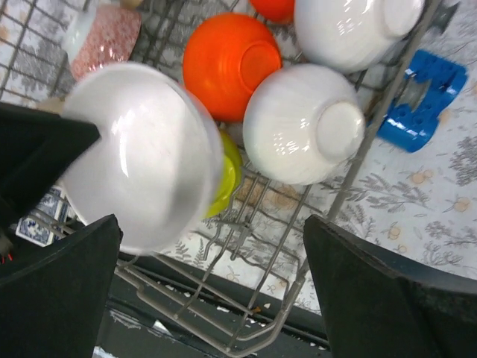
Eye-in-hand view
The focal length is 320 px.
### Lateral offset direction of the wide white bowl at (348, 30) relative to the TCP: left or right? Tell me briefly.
Right!

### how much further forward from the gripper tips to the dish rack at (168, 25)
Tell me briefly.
Something like 347 millimetres.

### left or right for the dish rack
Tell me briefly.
Left.

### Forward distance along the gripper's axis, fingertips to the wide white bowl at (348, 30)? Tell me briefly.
189 millimetres along the approach axis.

